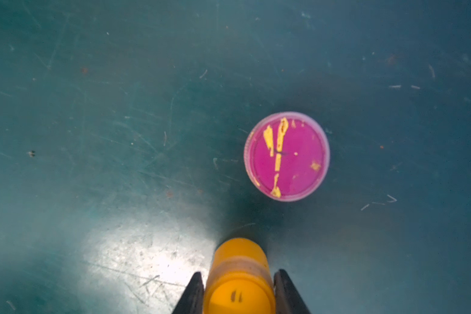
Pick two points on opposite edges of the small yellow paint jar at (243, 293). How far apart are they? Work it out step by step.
Physical size ~ 2.8 cm
Endpoints: (204, 293), (273, 293)
Size in the image = 273 - 204 = 69 px
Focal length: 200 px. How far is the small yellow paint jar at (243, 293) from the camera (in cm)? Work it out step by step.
Distance from the camera = focal length * physical size / size in the image = 200 * 2.8 / 69 = 8.1 cm
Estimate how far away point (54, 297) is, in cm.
12.4
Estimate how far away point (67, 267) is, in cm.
12.3
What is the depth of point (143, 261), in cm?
12.2
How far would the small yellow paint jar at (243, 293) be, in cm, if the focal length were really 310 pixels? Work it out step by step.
Distance from the camera = focal length * physical size / size in the image = 310 * 2.8 / 69 = 12.6 cm
